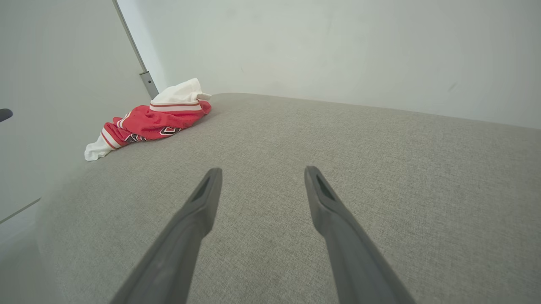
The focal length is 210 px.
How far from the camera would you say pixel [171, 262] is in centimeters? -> 6.2 cm
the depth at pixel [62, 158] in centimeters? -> 80.7 cm
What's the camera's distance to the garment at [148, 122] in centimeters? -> 37.6 cm
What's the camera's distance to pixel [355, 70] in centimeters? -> 51.0 cm
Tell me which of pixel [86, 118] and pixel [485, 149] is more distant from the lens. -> pixel [86, 118]
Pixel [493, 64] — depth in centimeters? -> 36.0 cm
